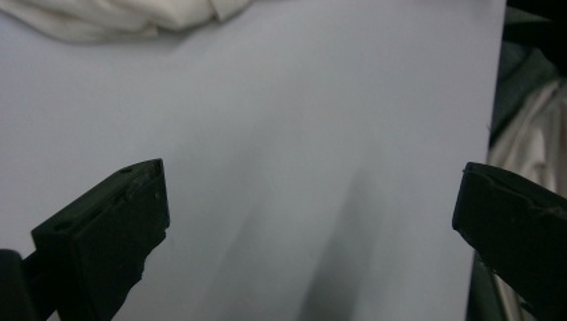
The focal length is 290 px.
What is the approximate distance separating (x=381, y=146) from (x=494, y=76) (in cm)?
11.0

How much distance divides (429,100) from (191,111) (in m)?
0.14

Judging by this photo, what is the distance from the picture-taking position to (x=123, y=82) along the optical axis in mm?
162

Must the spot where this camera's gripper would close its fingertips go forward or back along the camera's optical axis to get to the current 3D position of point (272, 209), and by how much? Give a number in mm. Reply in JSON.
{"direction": "forward", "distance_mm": 27}

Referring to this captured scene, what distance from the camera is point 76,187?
0.435 feet

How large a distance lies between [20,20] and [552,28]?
1.420ft

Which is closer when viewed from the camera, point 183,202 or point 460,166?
point 183,202

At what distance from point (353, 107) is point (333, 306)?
0.11 meters

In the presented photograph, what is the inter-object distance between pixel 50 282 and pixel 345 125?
144mm

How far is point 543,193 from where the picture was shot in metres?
0.07

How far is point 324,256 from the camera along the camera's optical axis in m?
0.13

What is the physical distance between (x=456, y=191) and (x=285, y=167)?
93 mm

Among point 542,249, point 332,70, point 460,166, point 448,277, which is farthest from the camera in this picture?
point 332,70

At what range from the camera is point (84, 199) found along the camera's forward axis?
66mm

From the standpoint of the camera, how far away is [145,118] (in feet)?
0.50

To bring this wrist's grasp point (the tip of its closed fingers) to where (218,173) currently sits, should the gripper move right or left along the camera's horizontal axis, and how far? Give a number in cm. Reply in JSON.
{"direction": "left", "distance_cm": 4.2}

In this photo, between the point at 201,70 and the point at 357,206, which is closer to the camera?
the point at 357,206

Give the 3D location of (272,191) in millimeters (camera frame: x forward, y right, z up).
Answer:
(143, -5, -16)

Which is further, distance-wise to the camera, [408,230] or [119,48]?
[119,48]

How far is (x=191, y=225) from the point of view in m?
0.13

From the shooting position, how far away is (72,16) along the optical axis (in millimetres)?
179

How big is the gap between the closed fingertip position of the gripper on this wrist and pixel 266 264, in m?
0.05

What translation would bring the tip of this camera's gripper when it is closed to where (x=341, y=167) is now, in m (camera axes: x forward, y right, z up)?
(0.041, 0.021, 0.003)

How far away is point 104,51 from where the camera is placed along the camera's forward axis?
171 millimetres

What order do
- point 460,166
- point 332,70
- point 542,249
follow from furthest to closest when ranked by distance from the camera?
1. point 332,70
2. point 460,166
3. point 542,249

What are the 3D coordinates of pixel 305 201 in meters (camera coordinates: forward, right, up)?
(0.143, 0.012, -0.020)

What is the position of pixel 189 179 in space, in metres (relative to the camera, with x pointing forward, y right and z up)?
(0.141, -0.045, -0.010)
